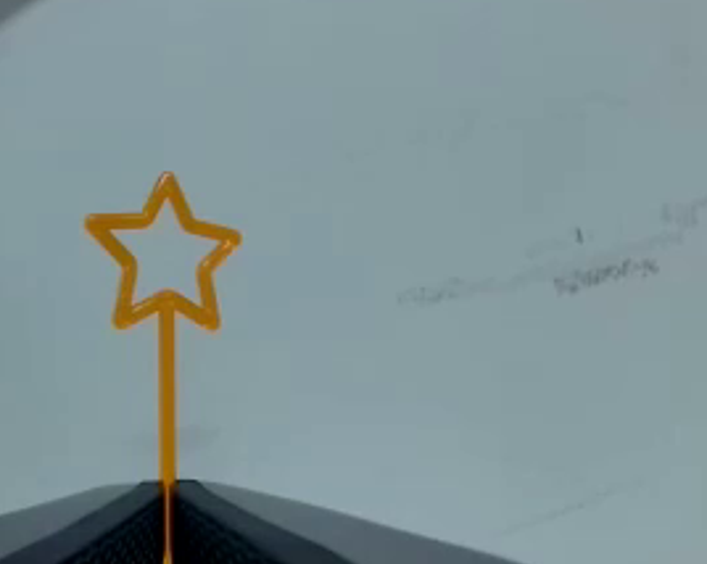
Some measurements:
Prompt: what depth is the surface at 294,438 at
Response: 15.8 cm

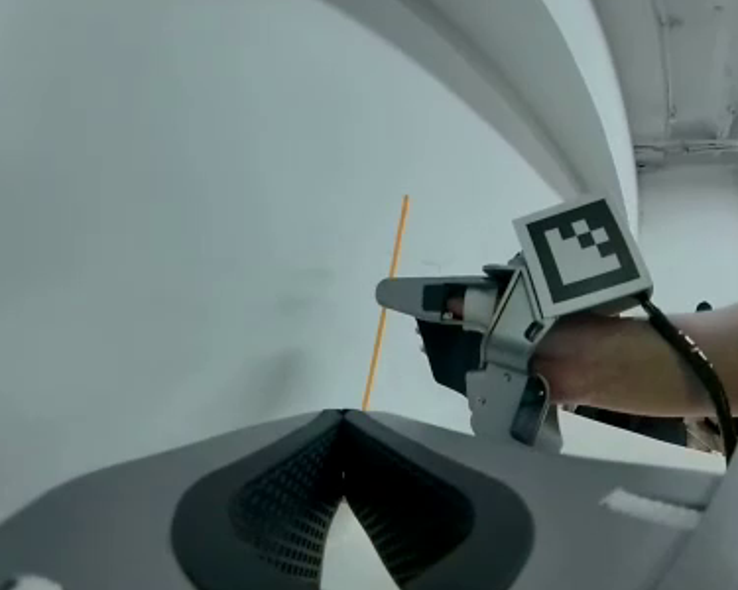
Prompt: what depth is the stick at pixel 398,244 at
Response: 36.4 cm

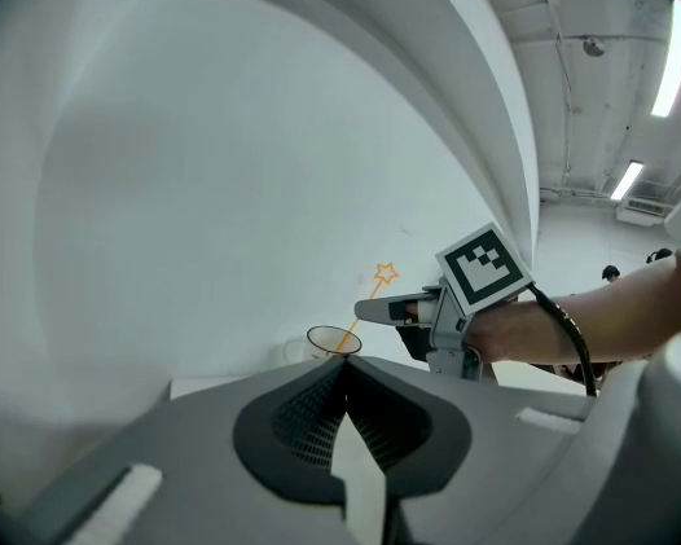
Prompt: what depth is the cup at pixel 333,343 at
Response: 27.8 cm

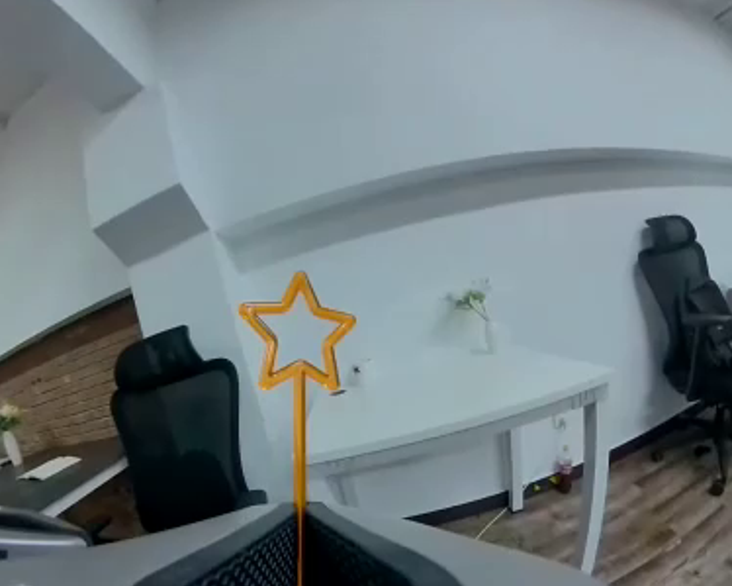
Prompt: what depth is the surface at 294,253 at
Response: 121.6 cm

